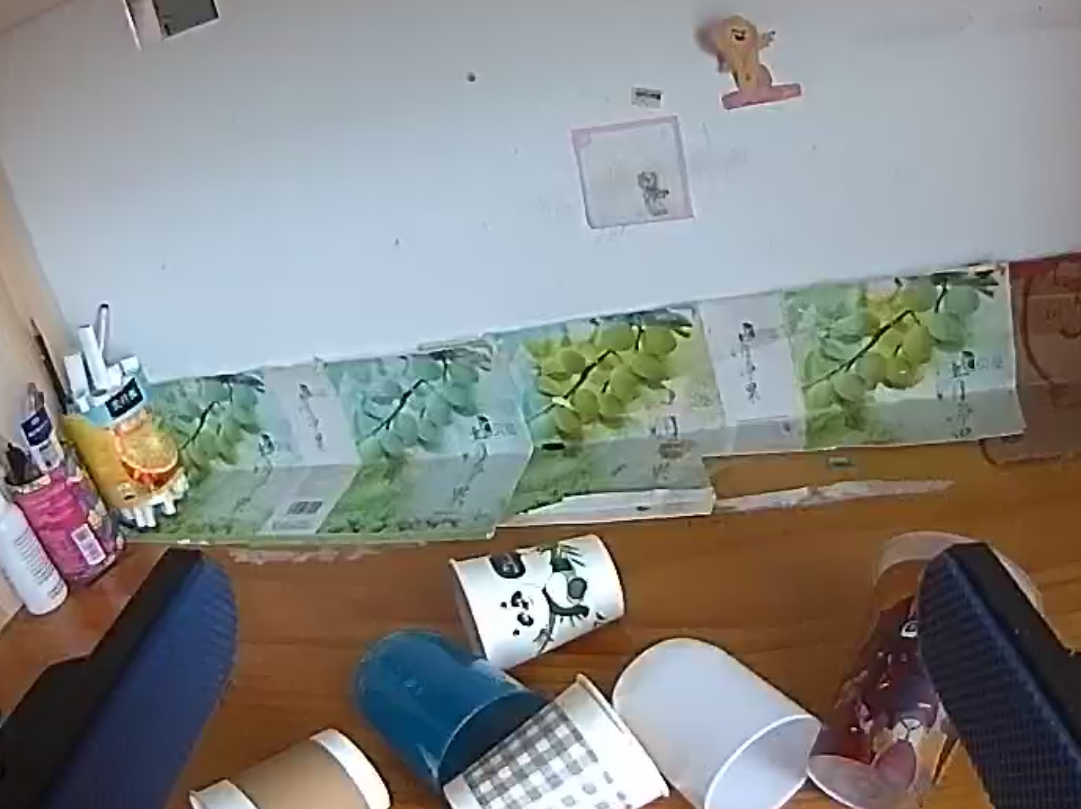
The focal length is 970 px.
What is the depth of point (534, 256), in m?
0.67
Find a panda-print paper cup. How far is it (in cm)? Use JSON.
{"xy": [527, 604], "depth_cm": 49.9}
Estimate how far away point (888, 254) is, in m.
0.61
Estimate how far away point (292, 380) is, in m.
0.77
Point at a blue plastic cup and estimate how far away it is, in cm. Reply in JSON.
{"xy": [440, 709], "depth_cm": 42.8}
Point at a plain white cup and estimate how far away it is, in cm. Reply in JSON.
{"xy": [727, 737], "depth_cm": 37.5}
